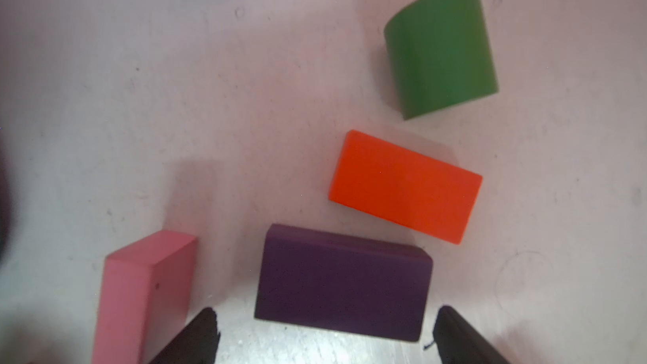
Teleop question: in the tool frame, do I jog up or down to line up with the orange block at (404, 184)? Up
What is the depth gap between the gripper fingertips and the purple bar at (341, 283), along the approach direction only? 0.8 centimeters
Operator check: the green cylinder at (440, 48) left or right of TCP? Right
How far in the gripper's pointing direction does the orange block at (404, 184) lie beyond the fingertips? 2.1 centimeters
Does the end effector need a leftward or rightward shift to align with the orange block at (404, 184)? Right
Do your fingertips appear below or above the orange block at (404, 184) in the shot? Below
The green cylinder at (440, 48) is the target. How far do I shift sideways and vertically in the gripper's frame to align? 3.3 centimeters to the right and 8.3 centimeters up
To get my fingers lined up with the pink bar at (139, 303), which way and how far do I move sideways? 5.6 centimeters to the left
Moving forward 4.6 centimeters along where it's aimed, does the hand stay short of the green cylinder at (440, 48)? No
